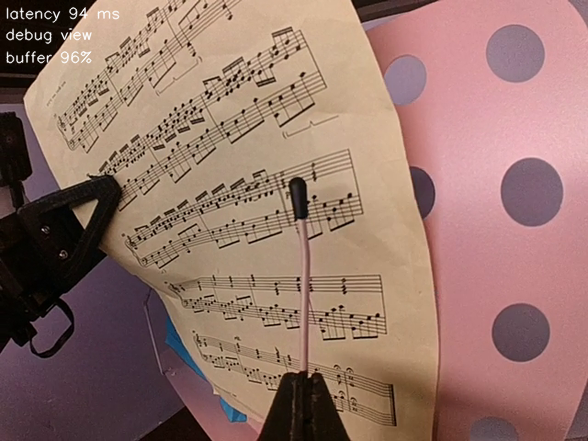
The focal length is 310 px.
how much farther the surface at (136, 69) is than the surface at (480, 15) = 1.9 inches.
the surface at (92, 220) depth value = 6.6 inches.
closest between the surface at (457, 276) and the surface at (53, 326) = The surface at (457, 276).
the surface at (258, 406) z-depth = 7.6 inches.
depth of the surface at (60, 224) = 6.7 inches.
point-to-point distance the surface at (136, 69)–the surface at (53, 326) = 29.6 inches.
